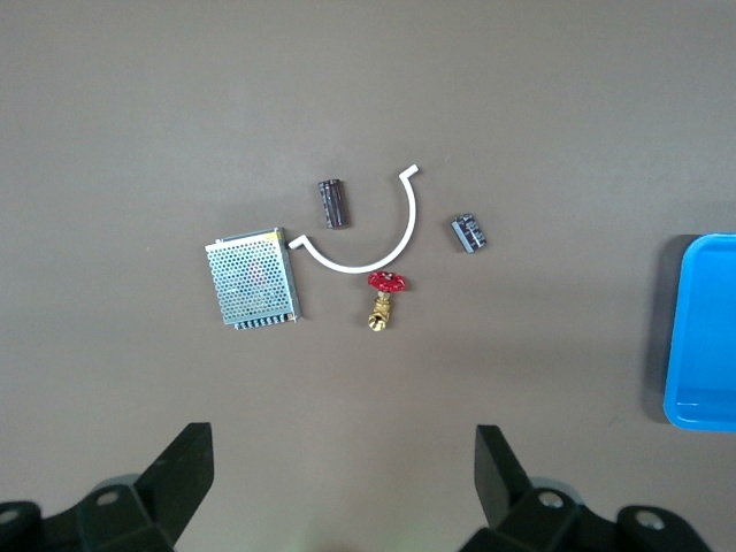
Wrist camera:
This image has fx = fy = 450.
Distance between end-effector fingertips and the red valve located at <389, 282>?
About 42 centimetres
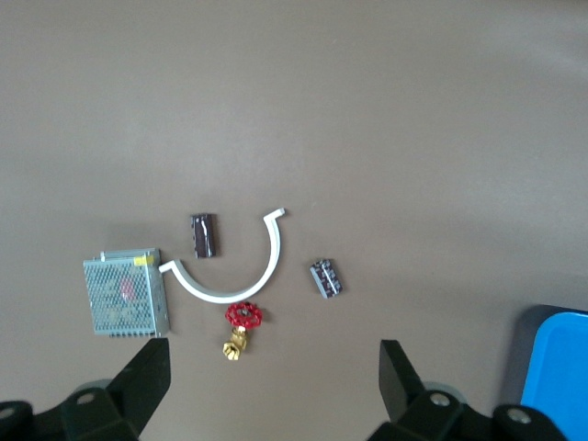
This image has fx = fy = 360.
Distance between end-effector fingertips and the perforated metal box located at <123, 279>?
About 41 centimetres
